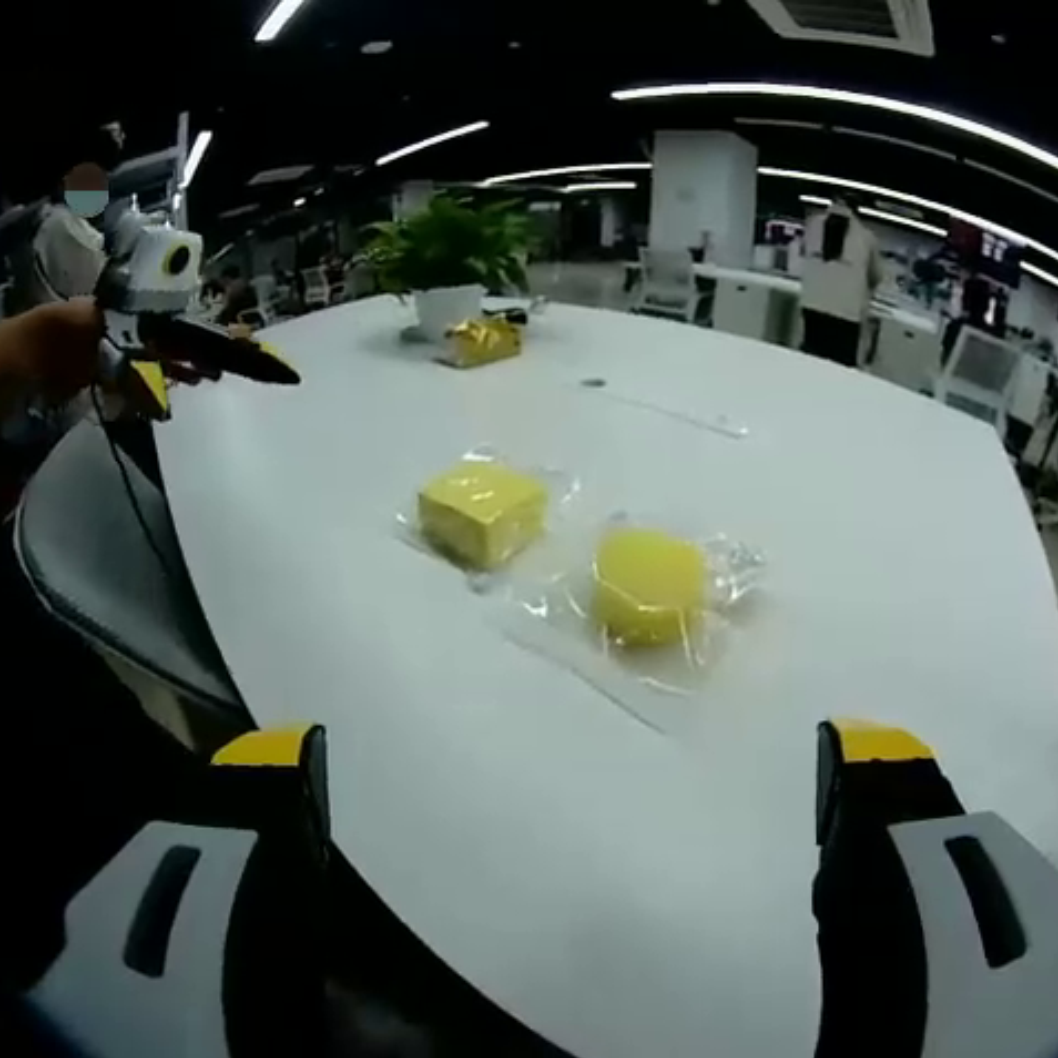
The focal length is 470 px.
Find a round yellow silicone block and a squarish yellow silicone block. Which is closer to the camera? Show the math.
Round yellow silicone block: at (650, 575), depth ~ 29.5 cm
Squarish yellow silicone block: at (484, 509), depth ~ 34.8 cm
Depths: 29.5 < 34.8
Closer to the camera: round yellow silicone block
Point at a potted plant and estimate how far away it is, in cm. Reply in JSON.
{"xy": [455, 253], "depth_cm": 80.7}
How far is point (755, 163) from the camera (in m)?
4.101
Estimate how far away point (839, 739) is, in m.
0.082
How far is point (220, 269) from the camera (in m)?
3.884
